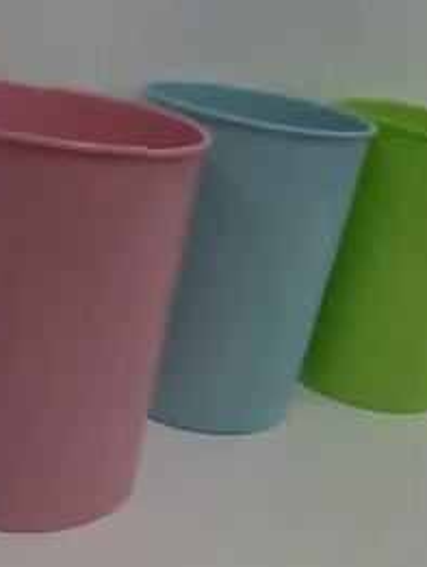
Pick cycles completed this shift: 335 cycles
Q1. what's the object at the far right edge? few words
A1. A bright green bin

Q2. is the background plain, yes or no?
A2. Yes, plain grey

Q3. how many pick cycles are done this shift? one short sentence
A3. 335 pick cycles are done this shift.

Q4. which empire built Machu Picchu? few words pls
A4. The Inca Empire

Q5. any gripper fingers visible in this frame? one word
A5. No

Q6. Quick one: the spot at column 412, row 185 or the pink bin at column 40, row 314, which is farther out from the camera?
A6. The spot at column 412, row 185.

